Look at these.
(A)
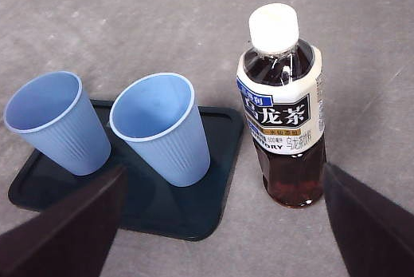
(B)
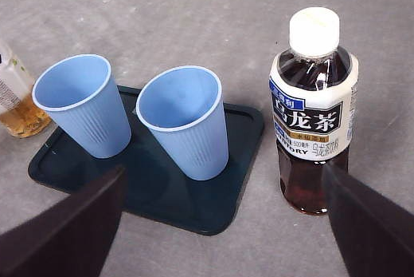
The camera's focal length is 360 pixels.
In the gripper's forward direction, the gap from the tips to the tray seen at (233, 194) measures 20.2 cm.
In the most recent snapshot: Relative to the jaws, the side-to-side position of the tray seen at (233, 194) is 1.0 cm to the right.
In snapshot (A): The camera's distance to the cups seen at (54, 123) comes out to 34.7 cm.
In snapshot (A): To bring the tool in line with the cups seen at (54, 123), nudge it left.
